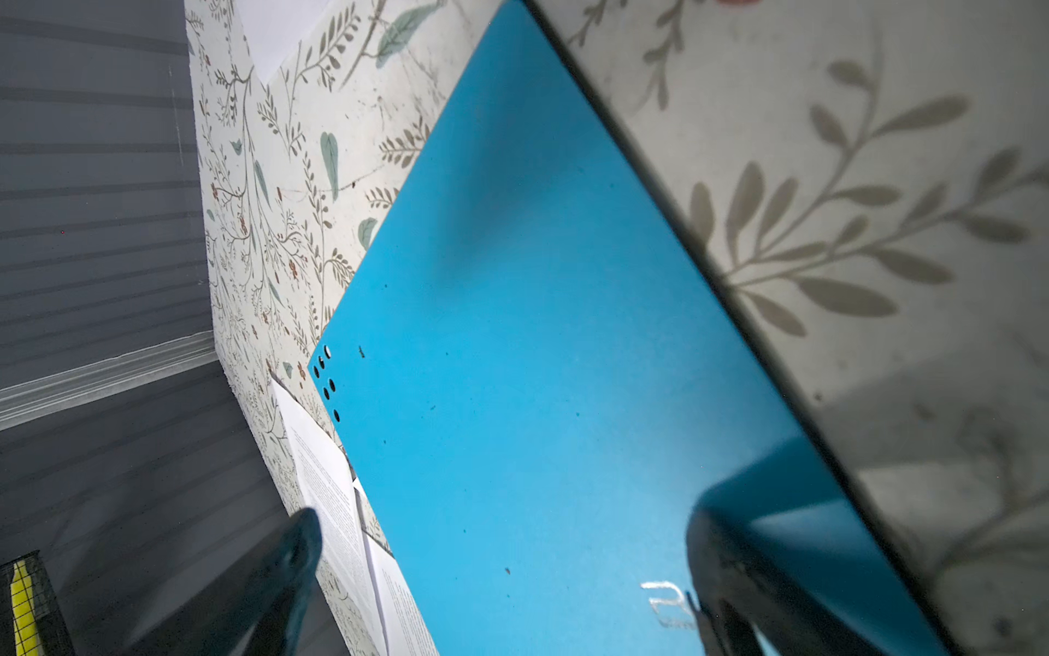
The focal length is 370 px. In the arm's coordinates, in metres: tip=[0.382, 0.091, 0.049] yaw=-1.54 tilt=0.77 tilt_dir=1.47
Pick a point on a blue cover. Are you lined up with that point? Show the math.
Blue cover: pixel (555, 392)
Going straight down, the gripper lands at: (571, 463)
Gap right in the picture: about -0.007 m
Gap up in the picture: about 0.020 m
Picture right, in the arm's axes = (cos(yaw), sin(yaw)) = (cos(-1.54), sin(-1.54)) = (0.031, -1.000)
Picture up, in the arm's axes = (-sin(yaw), cos(yaw)) = (1.000, 0.031)
Move = gap right * picture right + gap up * picture up = -0.007 * (0.031, -1.000) + 0.020 * (1.000, 0.031) = (0.020, 0.008) m
Target = tip + move = (0.382, 0.091) + (0.020, 0.008) = (0.402, 0.099) m
Length of the move = sqrt(0.020^2 + 0.008^2) = 0.022 m
Lined up (within 0.02 m)? 0.022 >= 0.02, so no
